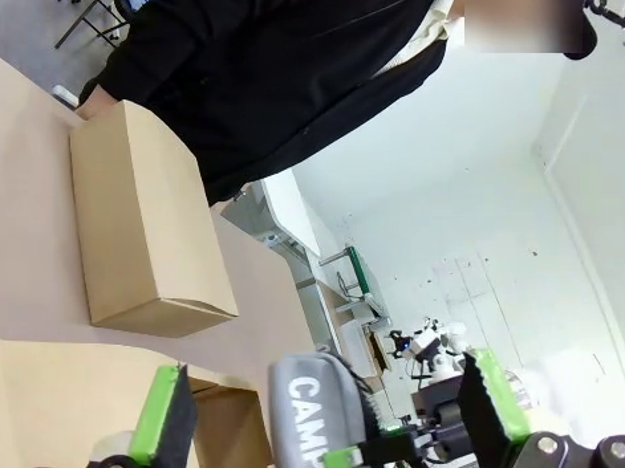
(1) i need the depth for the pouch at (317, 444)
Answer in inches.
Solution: 18.9 inches
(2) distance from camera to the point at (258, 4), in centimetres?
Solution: 62.7 centimetres
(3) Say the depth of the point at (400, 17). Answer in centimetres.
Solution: 68.5 centimetres
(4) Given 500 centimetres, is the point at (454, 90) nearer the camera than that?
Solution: Yes
